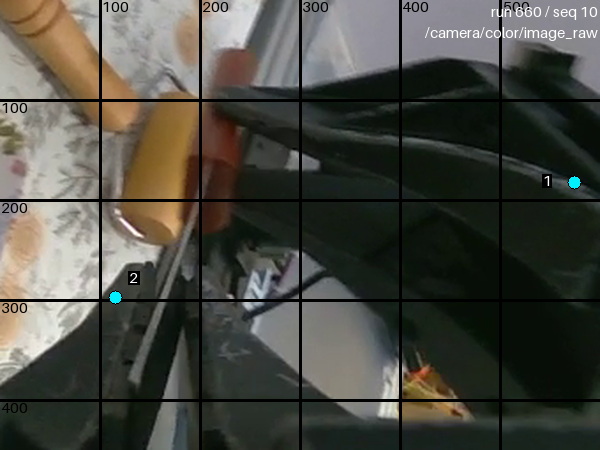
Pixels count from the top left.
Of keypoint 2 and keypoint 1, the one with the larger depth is keypoint 1.
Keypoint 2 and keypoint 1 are 108 mm apart.
